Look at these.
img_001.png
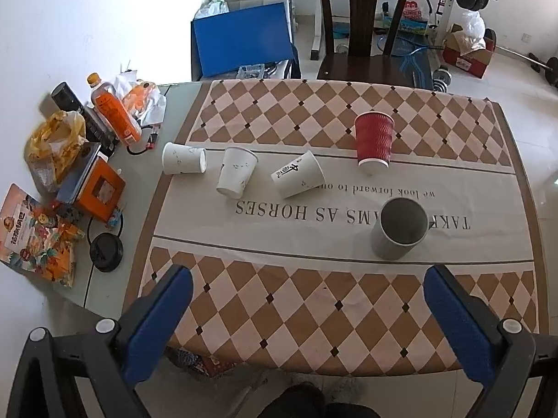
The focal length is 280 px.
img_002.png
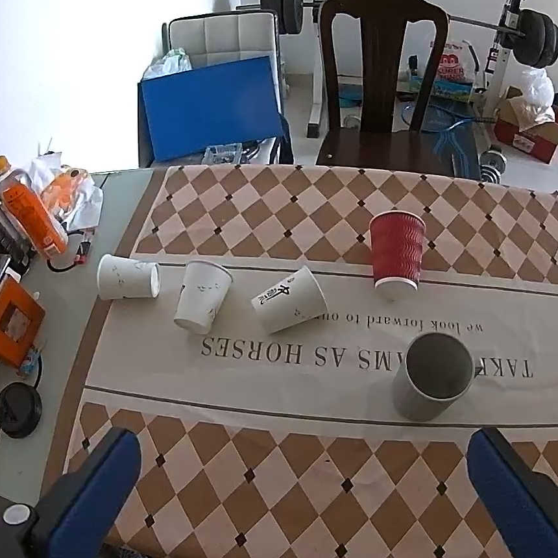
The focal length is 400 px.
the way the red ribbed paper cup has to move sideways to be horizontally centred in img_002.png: left.
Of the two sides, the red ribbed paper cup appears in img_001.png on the right.
